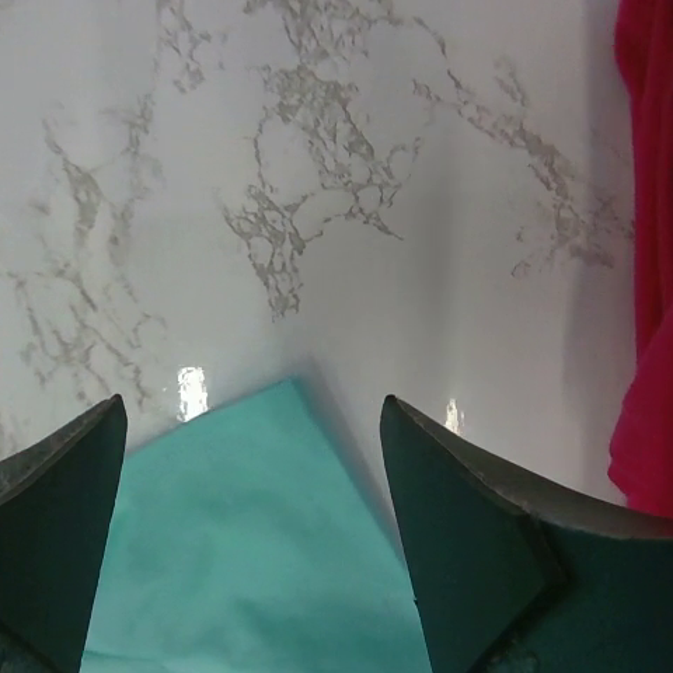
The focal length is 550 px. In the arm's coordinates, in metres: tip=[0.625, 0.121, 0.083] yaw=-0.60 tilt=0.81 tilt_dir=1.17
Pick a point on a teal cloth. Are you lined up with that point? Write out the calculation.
Teal cloth: at (253, 561)
Going straight down, the gripper lands at: (288, 375)
Error right in the picture ≈ -0.016 m
Error up in the picture ≈ -0.080 m
Picture right, in the arm's axes = (cos(yaw), sin(yaw)) = (cos(-0.60), sin(-0.60)) = (0.825, -0.565)
Picture up, in the arm's axes = (-sin(yaw), cos(yaw)) = (0.565, 0.825)
Move = error right × picture right + error up × picture up = -0.016 × (0.825, -0.565) + (-0.080) × (0.565, 0.825) = (-0.058, -0.057) m
Target = tip + move = (0.625, 0.121) + (-0.058, -0.057) = (0.567, 0.064) m
Length of the move = √((-0.058)² + (-0.057)²) = 0.081 m
Lined up (within 0.02 m)? 0.081 ≥ 0.02, so no
